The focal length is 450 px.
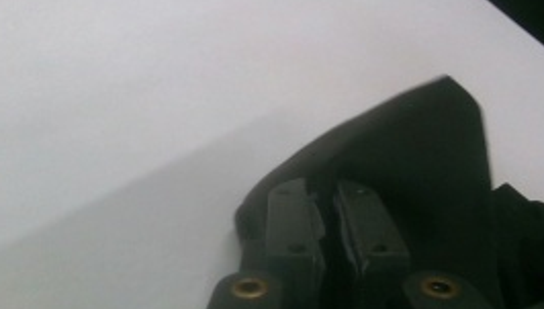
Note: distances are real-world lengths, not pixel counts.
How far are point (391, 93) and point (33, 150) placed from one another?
0.803 feet

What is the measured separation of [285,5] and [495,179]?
210 mm

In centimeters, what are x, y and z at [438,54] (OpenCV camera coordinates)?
(15.0, -8.9, 40.4)

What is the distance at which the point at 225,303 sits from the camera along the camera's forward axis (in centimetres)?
6.7

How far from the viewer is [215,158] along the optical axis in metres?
0.243

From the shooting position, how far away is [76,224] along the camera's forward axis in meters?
0.194

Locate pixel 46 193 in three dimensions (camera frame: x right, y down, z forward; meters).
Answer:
(-0.101, 0.018, 0.199)

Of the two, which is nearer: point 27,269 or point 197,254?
point 27,269

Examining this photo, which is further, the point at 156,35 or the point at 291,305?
the point at 156,35

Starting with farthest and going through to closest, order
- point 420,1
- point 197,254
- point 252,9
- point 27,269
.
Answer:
1. point 420,1
2. point 252,9
3. point 197,254
4. point 27,269

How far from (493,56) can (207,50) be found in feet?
0.966

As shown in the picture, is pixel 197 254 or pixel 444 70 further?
pixel 444 70

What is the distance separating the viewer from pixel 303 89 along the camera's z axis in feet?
1.010

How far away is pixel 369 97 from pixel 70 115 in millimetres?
201

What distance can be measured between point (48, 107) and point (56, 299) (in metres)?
0.103

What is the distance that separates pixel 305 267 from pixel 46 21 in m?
0.254

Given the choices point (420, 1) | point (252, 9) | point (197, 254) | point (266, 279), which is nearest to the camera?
point (266, 279)

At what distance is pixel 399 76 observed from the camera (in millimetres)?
359

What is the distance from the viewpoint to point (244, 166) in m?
0.247

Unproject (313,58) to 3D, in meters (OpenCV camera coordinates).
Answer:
(0.031, -0.070, 0.335)

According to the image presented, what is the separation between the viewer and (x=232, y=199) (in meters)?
0.230

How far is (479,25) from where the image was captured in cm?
47.1

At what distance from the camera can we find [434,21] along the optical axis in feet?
1.449
